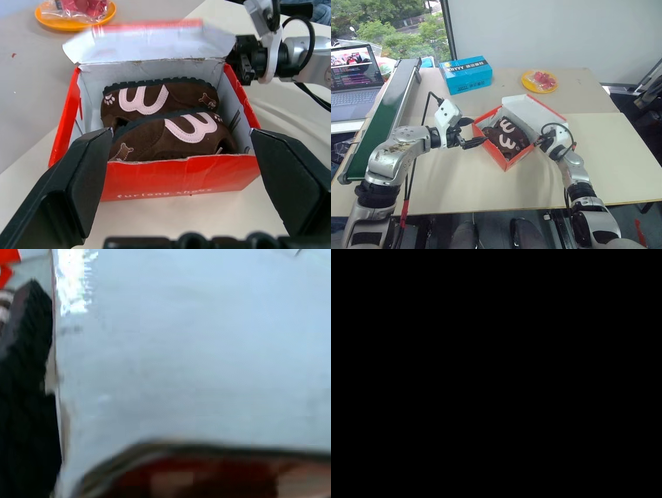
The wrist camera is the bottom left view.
Input: Guess how far the point at [96, 494] is from the lens.
Options: 64 mm | 30 mm | 140 mm | 304 mm
Output: 64 mm
Input: Guess how far the point at [12, 258] is from the lens.
Options: 349 mm | 191 mm
Output: 191 mm
Input: Guess how far the point at [76, 484] is from the lens.
Options: 364 mm | 203 mm | 113 mm | 63 mm
Output: 63 mm
Input: Guess how far the point at [290, 464] is from the lens.
Options: 102 mm | 69 mm
Output: 69 mm
Input: Guess how far the point at [142, 422] is from the lens.
Options: 128 mm | 90 mm
Output: 90 mm
Input: Guess how far the point at [133, 431] is from the lens.
Options: 26 mm | 14 mm | 86 mm | 47 mm
Output: 86 mm
Input: In this picture, how far from the camera is the point at [251, 484]?
Options: 72 mm | 157 mm | 346 mm | 33 mm
Output: 72 mm
Input: What's the spatial distance between the point at [96, 494] and the point at [12, 258]?
Options: 58 mm | 119 mm | 172 mm | 83 mm
Output: 172 mm
